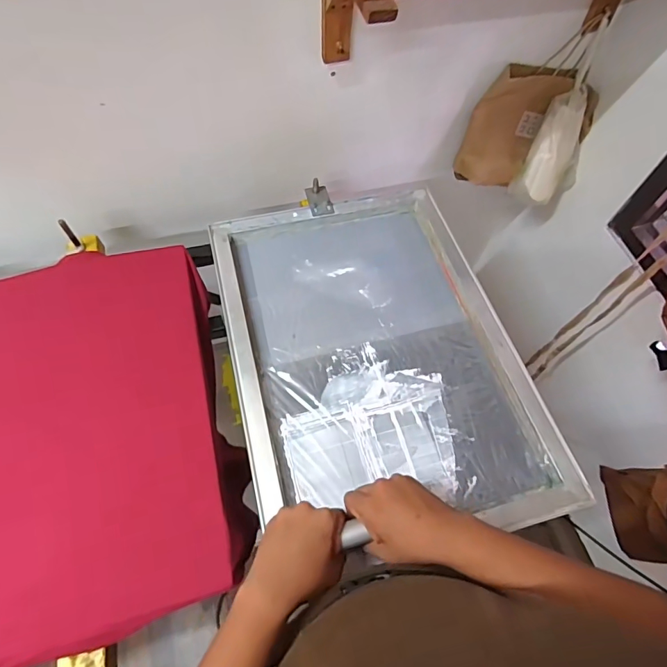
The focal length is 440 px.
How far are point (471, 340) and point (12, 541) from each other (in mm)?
724

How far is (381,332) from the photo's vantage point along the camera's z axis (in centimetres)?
77.0

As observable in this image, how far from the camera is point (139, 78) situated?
81.1 centimetres

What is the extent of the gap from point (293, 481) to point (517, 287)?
1.036 meters

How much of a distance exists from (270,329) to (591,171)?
33.24 inches

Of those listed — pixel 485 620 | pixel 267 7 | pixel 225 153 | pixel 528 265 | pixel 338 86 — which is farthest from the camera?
pixel 528 265

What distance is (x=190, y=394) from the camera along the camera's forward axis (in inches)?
27.85

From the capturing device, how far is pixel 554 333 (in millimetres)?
1292

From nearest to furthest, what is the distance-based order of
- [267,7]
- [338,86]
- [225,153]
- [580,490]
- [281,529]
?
1. [281,529]
2. [580,490]
3. [267,7]
4. [338,86]
5. [225,153]

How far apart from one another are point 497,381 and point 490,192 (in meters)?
0.581

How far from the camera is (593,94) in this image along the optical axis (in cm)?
93.2

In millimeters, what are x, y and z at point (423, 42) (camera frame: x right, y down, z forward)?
(177, -571, 857)

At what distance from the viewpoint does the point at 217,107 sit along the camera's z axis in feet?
2.903

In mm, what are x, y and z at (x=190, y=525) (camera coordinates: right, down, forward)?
(-209, 282, 640)

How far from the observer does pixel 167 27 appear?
747 millimetres

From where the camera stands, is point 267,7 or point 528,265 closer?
point 267,7

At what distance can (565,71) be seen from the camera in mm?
945

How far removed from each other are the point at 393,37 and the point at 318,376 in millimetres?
662

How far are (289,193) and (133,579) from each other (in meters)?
0.831

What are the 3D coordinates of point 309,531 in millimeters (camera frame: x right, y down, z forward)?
(-26, 211, 465)

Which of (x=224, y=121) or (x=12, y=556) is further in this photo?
(x=224, y=121)

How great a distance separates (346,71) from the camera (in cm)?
85.8

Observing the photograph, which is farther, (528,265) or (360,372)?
(528,265)
